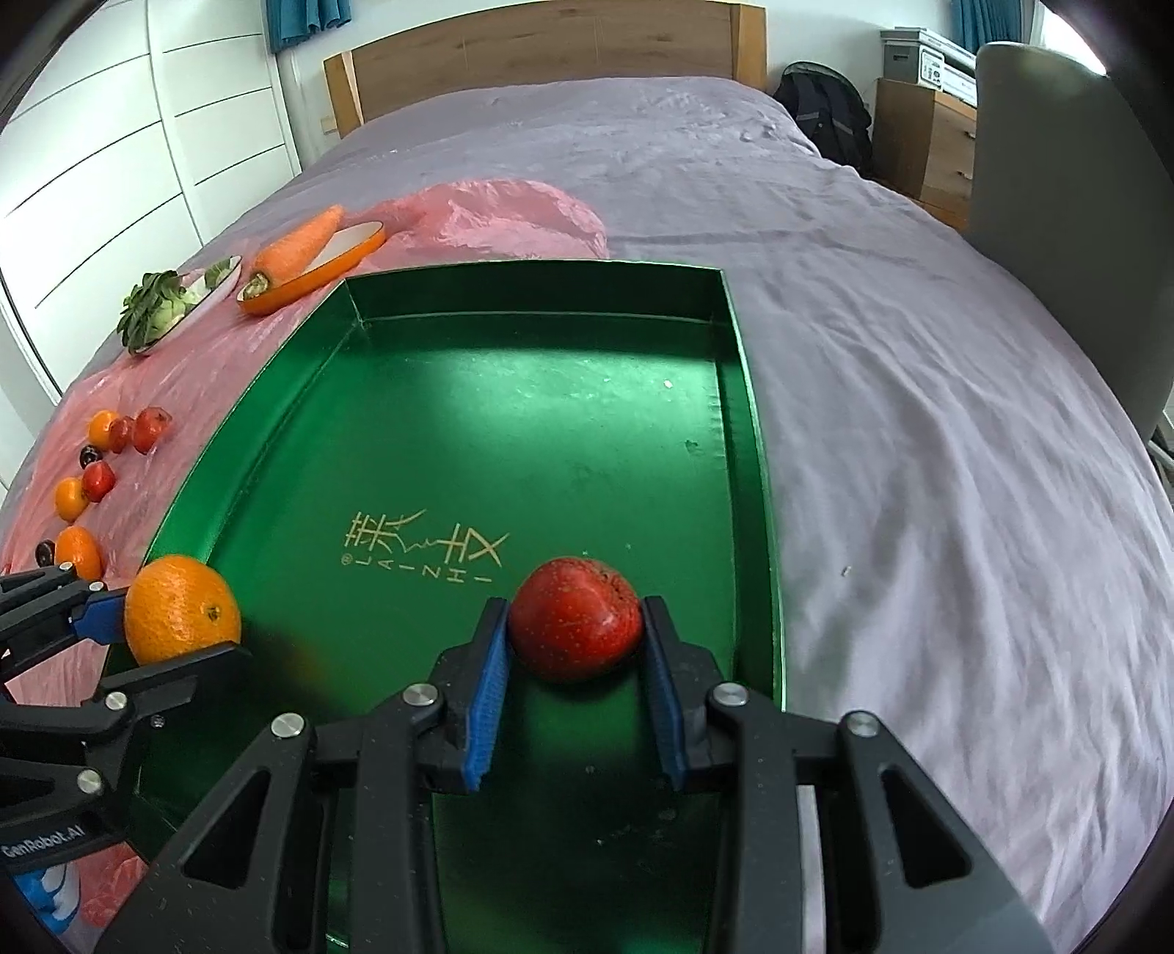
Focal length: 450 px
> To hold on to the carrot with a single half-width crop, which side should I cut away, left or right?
right
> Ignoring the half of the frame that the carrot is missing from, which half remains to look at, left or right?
left
